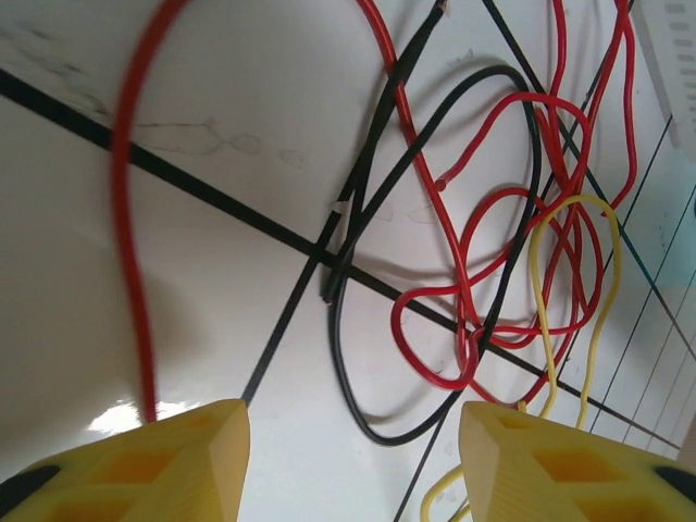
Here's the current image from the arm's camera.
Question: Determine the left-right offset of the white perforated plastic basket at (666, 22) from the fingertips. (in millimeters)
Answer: right 142

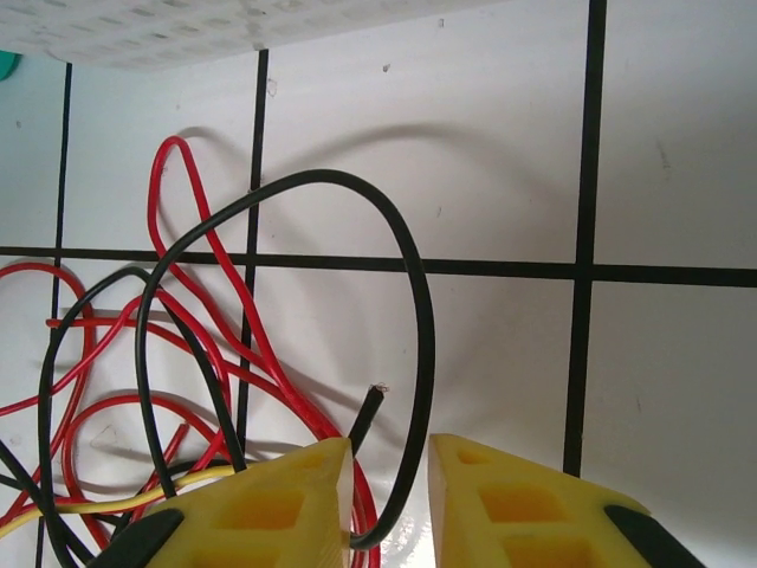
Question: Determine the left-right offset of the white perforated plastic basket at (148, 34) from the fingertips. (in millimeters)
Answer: left 68

